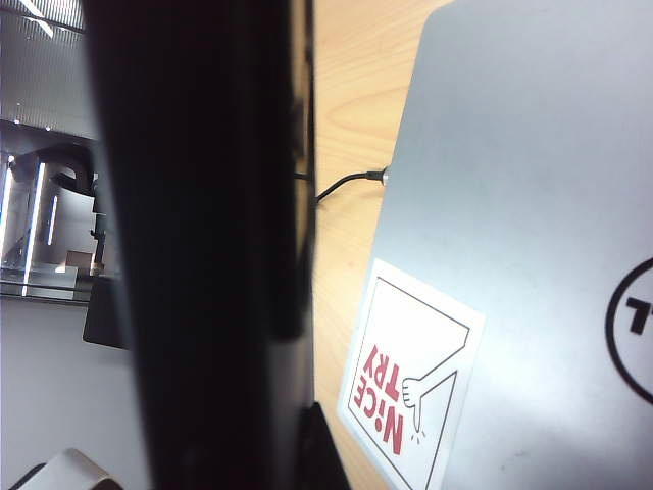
If the gripper sweeps from the far right of the camera view to the far left, does it pass the silver laptop after or before passing its current position?
Before
If air were blown at the silver laptop from the photo's middle outward, which way would the silver laptop be pushed, left or right?
Right
